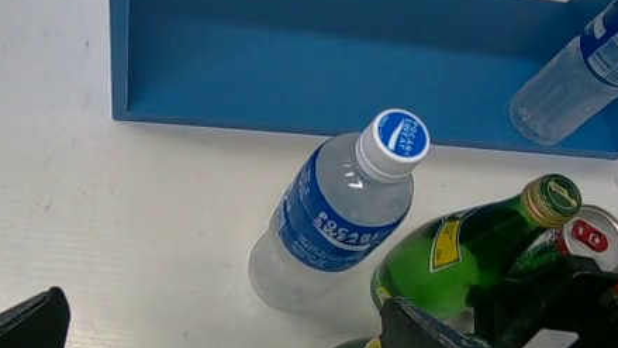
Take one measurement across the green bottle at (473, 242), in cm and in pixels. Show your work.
Physical span ~ 5.2 cm
Opposite edges: (449, 215), (504, 277)
Span in pixels = sqrt((504 - 449)**2 + (277 - 215)**2) = 83 px
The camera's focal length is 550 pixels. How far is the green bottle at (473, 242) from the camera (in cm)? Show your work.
Distance from the camera = focal length * physical span / span in pixels = 550 * 5.2 / 83 = 34.5 cm
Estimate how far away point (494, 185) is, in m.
0.521
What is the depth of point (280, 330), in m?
0.425
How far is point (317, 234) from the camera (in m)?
0.310
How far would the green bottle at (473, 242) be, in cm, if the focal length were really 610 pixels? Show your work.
Distance from the camera = focal length * physical span / span in pixels = 610 * 5.2 / 83 = 38.2 cm
